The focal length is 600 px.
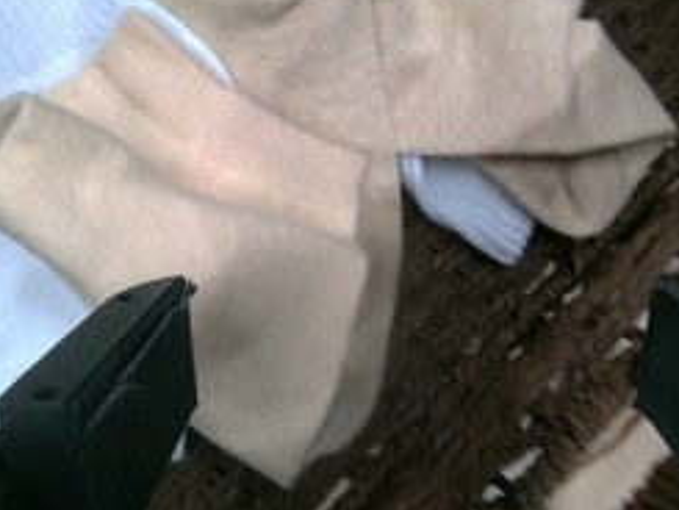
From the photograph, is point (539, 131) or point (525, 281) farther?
point (525, 281)

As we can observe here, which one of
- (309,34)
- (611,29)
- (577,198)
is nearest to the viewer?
(309,34)

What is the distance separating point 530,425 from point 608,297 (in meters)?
0.041

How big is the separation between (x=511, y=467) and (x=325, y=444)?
0.174 feet

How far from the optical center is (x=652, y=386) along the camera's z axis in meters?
0.091

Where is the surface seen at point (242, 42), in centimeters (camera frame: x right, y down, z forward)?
(-2.5, -5.5, 15.8)

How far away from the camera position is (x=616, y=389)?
0.445 feet

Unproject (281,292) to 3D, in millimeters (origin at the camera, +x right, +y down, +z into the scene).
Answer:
(-13, 8, 134)

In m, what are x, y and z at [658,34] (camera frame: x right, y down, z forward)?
(0.112, -0.077, 0.208)

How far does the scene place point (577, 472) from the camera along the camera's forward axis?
0.426 feet

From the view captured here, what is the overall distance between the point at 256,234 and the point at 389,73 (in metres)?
0.069

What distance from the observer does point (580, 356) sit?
0.481 ft

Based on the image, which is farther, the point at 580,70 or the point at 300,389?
the point at 580,70

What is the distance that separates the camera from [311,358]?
0.138 metres

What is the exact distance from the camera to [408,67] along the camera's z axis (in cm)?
17.3

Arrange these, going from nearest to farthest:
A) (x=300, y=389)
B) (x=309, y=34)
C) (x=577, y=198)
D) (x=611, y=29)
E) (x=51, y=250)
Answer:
(x=51, y=250)
(x=300, y=389)
(x=309, y=34)
(x=577, y=198)
(x=611, y=29)

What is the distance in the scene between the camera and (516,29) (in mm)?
167

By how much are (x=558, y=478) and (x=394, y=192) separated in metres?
0.087

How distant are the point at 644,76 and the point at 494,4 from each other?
7.3 centimetres

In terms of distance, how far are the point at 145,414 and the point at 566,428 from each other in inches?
3.89

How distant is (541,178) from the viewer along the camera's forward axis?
17.8 cm

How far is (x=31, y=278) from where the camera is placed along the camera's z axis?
0.513 feet

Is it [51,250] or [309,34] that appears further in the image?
[309,34]
